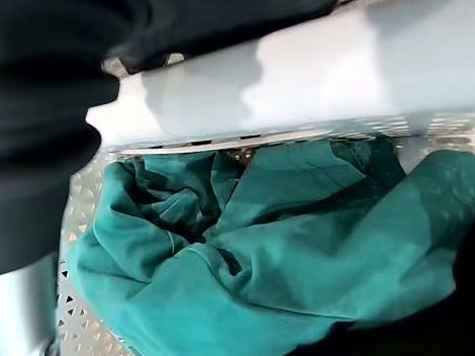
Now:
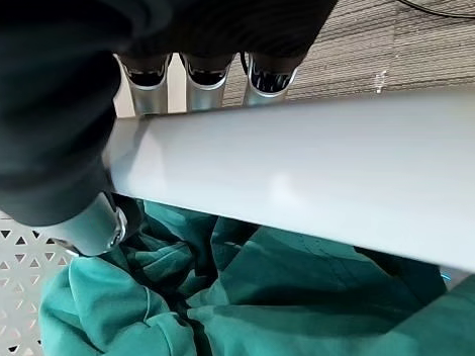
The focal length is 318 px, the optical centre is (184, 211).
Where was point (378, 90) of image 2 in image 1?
hidden
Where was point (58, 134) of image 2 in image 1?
on the gripper
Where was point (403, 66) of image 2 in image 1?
hidden
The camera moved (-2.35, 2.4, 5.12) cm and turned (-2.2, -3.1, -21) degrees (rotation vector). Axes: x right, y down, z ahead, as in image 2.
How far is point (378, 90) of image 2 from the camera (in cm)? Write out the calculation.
Match in image 1: hidden, so can't triangulate
Estimated depth: about 55.9 cm
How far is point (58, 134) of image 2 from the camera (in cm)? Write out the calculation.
Match in image 1: it moves with the camera, so can't triangulate
Estimated depth: about 6.7 cm
